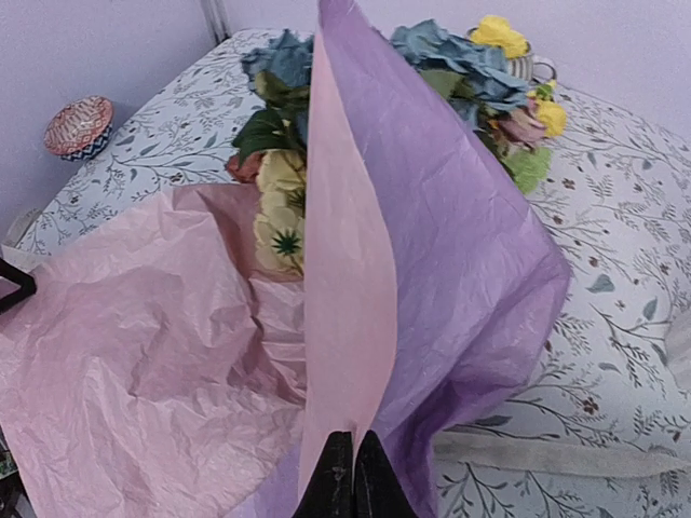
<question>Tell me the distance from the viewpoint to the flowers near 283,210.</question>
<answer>I'd estimate 10.3 in.</answer>
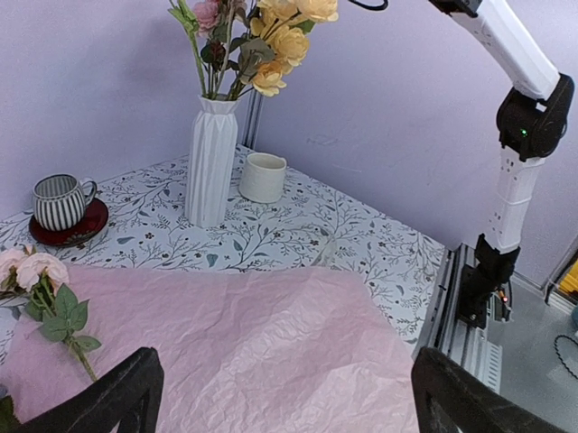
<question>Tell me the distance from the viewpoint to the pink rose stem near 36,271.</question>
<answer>I'd estimate 12.3 in.</answer>
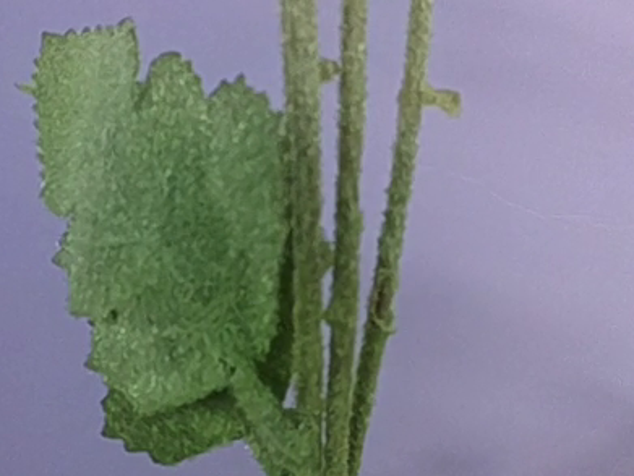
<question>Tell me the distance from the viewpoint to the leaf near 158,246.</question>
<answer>I'd estimate 3.0 in.</answer>
